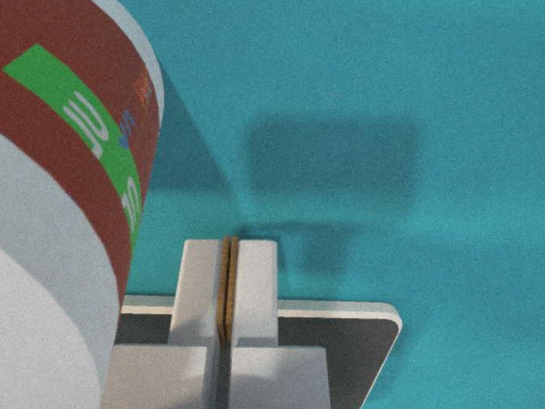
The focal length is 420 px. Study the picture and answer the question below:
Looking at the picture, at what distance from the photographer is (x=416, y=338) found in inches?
7.33

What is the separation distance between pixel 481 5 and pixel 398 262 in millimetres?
88

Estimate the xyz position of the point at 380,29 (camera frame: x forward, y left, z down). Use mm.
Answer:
(110, -28, -45)

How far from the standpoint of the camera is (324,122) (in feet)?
0.403

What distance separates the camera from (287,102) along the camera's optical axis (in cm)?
11.8

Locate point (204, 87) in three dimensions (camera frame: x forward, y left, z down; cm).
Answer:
(11.3, 1.8, -3.1)

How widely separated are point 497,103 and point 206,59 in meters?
0.086

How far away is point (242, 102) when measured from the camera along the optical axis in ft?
0.382

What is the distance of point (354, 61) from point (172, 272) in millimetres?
90

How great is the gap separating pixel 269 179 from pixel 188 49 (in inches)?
1.75

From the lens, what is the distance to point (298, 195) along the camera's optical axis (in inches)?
5.35

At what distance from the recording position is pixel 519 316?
0.187m

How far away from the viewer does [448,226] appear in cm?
15.2

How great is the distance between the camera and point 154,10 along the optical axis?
101mm

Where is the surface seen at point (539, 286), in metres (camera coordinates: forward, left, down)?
(0.177, -0.111, 0.034)

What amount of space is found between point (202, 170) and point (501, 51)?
90 mm

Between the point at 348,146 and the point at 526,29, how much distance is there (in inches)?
2.19

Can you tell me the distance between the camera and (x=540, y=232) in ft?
0.523
